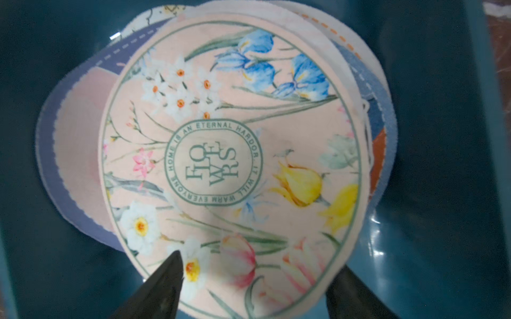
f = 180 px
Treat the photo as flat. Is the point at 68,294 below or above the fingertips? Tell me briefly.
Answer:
The point at 68,294 appears below the fingertips in the photo.
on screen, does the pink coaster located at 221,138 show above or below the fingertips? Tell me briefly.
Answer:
In the picture, the pink coaster located at 221,138 is above the fingertips.
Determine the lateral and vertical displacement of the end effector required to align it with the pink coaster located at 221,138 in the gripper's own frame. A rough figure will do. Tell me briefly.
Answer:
You'd move 19mm left and 49mm up.
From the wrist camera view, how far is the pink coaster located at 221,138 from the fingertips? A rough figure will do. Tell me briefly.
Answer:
65mm.
